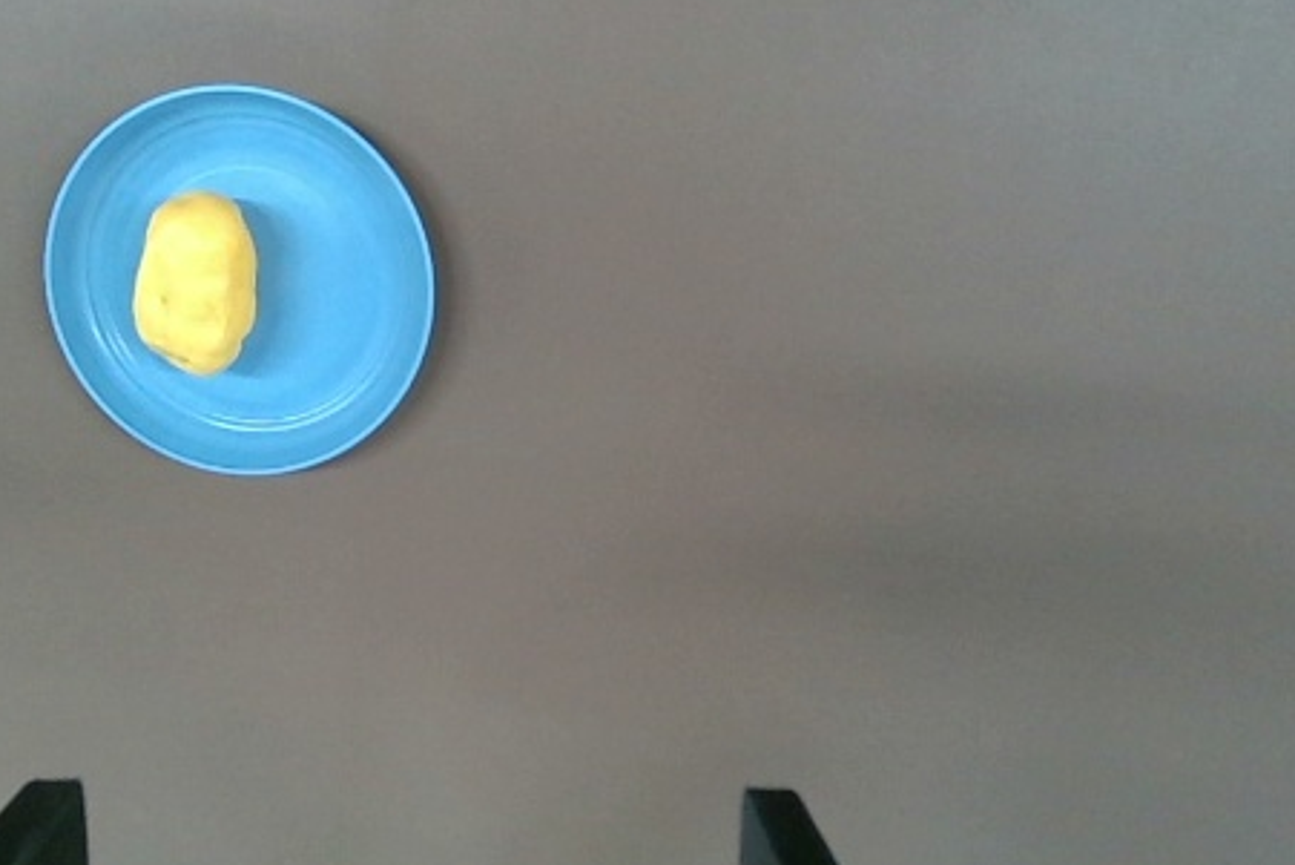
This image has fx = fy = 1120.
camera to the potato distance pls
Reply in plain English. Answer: Looking through the camera, the potato is about 0.531 meters away.
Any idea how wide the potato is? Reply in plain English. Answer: From the image, the width of the potato is estimated at 0.058 meters.
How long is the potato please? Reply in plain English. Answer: In the real world, the longest dimension of the potato is about 0.086 meters.
